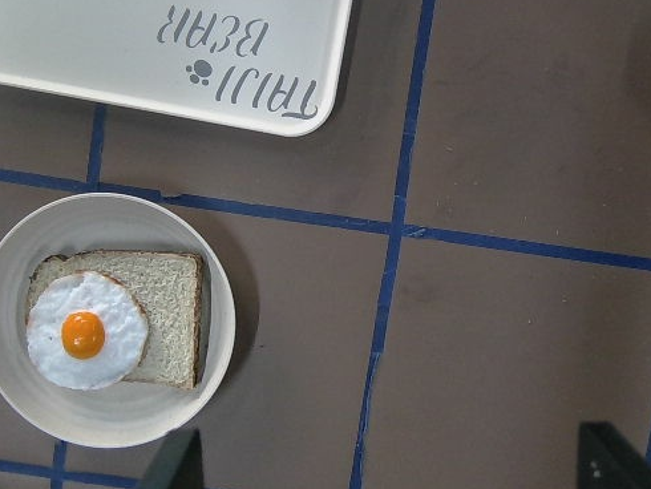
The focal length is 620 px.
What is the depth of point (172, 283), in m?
0.472
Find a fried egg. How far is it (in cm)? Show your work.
Pixel: (88, 326)
Edge pixels: (27, 330), (146, 330)
Size in the image = 146 − 27 = 119 px
Physical size ≈ 9.3 cm
Depth = focal length × physical size / size in the image = 620 × 9.3 / 119 = 48.5 cm
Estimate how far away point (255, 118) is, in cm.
48.3
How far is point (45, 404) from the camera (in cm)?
48.2
